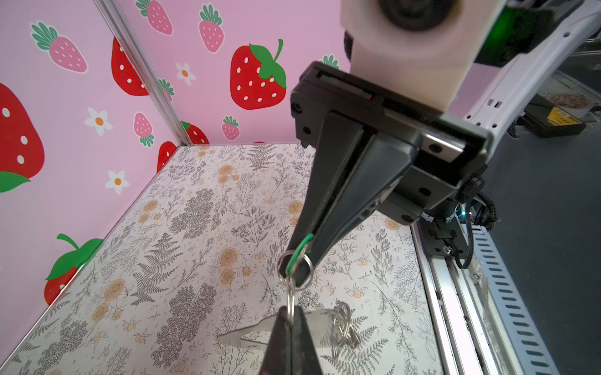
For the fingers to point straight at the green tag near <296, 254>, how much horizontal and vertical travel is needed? right 0.3 cm / up 2.1 cm
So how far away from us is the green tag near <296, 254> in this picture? 9.8 cm
